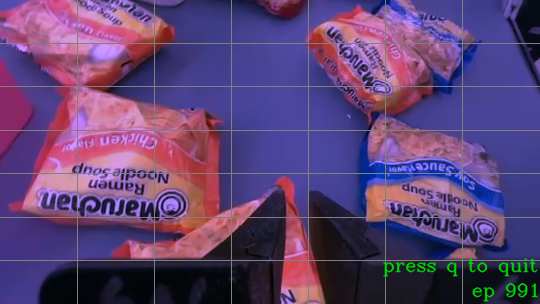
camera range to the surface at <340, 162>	264 mm
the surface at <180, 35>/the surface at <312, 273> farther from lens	The surface at <180, 35>
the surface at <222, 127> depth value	264 mm
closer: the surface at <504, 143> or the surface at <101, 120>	The surface at <101, 120>
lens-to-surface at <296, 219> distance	199 mm
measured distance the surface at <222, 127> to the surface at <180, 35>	134 mm
